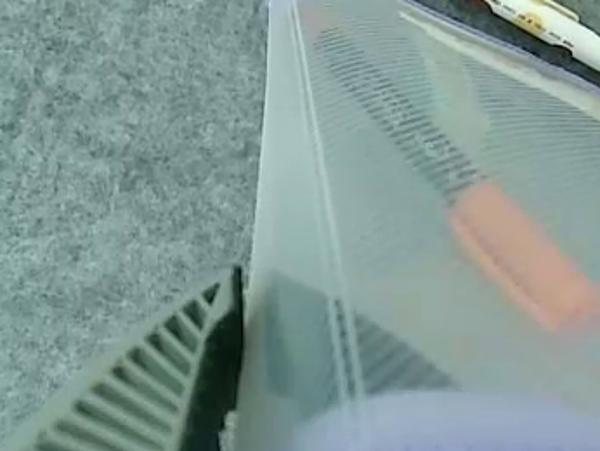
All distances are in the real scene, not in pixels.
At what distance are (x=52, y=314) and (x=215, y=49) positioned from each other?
0.100 m

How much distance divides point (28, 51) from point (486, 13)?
0.148m

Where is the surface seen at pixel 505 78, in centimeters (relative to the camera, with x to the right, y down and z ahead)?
(6.3, -4.5, 23.7)

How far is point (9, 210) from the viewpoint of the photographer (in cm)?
24.8

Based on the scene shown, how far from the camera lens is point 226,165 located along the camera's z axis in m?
0.255

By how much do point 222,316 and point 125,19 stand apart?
0.148 metres

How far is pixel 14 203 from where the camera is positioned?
0.813 feet

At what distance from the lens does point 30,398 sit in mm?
260

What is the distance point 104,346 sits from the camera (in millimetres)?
260

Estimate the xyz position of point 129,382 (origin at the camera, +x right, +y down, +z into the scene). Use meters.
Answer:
(-0.021, 0.020, 0.100)

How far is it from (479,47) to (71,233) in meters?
0.144

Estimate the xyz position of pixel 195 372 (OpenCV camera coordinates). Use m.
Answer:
(-0.014, 0.019, 0.106)

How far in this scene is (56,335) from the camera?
0.258 meters

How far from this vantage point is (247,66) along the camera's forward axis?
250 mm

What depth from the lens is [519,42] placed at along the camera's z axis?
0.860 feet

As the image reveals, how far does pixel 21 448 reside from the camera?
89 millimetres
